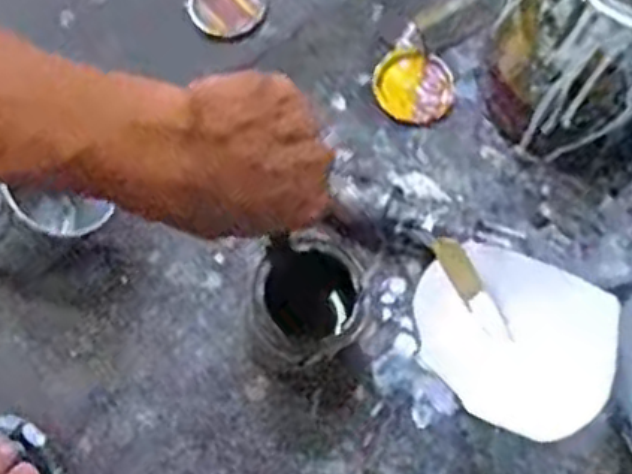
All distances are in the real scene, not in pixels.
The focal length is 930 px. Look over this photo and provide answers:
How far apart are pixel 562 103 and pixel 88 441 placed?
40.1cm

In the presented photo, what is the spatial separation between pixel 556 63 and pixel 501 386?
0.689 feet

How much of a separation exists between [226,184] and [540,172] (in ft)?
1.324

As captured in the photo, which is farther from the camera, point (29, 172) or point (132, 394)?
point (132, 394)

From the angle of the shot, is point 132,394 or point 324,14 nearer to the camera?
point 132,394

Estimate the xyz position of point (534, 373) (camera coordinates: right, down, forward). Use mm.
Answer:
(132, 82, 591)

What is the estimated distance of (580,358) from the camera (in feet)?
1.883

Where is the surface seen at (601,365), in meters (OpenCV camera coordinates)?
(0.165, 0.074, 0.566)

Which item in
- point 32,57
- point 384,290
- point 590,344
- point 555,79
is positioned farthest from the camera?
point 384,290

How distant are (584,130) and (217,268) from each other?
0.916 feet

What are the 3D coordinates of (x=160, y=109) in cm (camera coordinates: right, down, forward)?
(-6.1, -5.0, 36.0)

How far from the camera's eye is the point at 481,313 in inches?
25.27

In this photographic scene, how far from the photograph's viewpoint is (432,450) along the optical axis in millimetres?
670

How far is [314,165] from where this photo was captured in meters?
0.445

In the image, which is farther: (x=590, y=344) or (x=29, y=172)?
(x=590, y=344)

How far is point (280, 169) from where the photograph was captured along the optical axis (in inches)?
16.26

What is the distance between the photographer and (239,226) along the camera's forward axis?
42.2cm

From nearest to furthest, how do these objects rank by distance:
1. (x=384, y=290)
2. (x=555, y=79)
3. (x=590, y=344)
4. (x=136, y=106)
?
(x=136, y=106), (x=590, y=344), (x=555, y=79), (x=384, y=290)

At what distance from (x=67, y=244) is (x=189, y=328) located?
0.111m

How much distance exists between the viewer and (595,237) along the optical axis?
648mm

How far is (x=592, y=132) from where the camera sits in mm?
668

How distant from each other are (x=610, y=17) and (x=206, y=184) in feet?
0.980

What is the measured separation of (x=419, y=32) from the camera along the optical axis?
764mm
